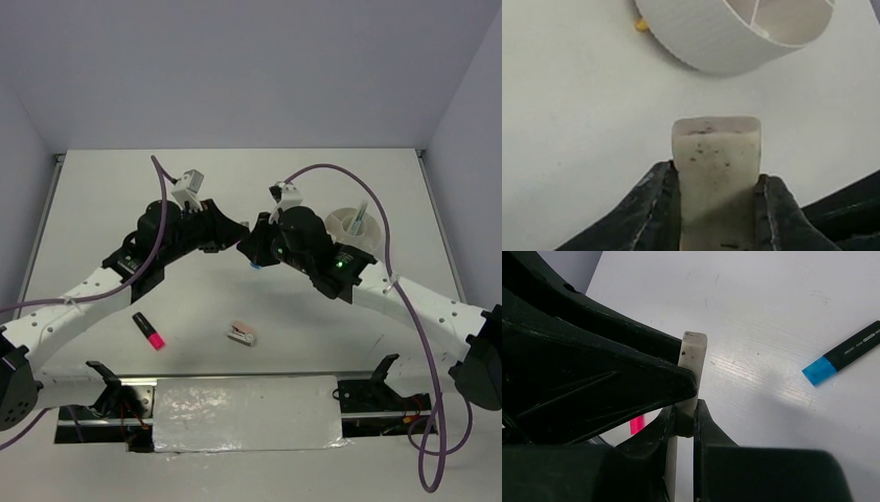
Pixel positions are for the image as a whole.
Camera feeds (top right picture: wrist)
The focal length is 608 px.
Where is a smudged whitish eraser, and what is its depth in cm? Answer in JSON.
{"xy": [715, 154], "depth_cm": 13.9}
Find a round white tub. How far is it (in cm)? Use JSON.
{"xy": [694, 19], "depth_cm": 40.9}
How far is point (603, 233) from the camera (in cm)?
10.1
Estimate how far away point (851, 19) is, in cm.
66.6
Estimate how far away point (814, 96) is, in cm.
58.6
